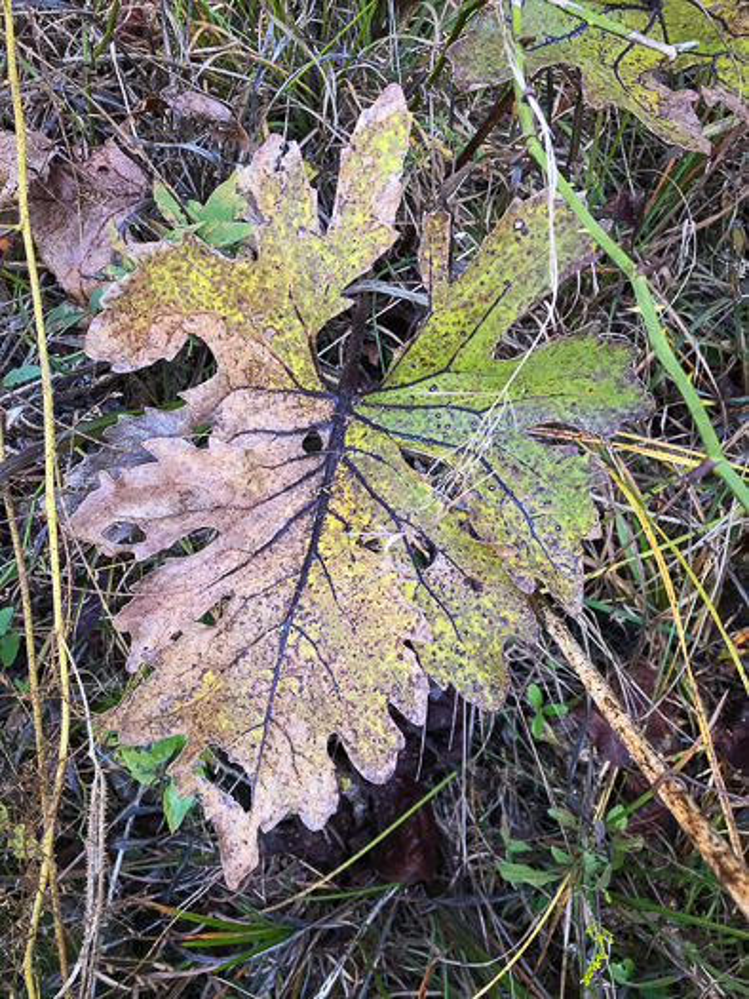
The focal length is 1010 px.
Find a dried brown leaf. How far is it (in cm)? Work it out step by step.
Location: (84, 215)
Opposite edges: (59, 282), (113, 141)
Size in pixels = √((113 - 59)² + (282 - 141)²) = 151 px
Real size ≈ 5.5 cm
Depth = focal length × real size / size in pixels = 1010 × 5.5 / 151 = 36.8 cm
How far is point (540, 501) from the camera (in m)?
0.31
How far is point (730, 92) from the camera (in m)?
0.32
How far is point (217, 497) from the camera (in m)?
0.31
